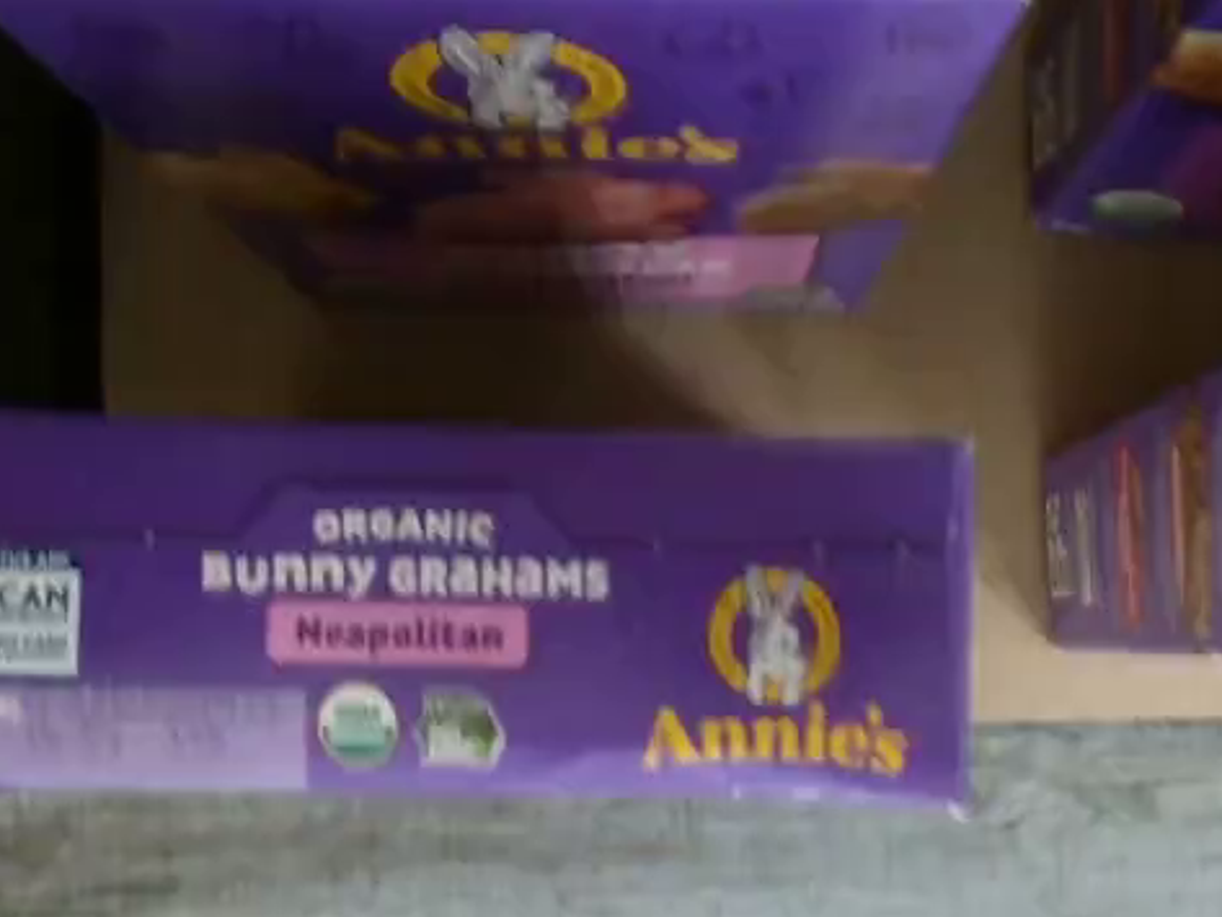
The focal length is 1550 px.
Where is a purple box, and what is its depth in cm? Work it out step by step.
Position in the image: (623, 73)
Opposite edges: (63, 76), (983, 76)
Apparent size = 983 - 63 = 920 px
Real size ≈ 13.5 cm
Depth = focal length · real size / apparent size = 1550 · 13.5 / 920 = 22.7 cm
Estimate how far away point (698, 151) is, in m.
0.257
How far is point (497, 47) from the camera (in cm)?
21.7
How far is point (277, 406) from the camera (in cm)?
40.0
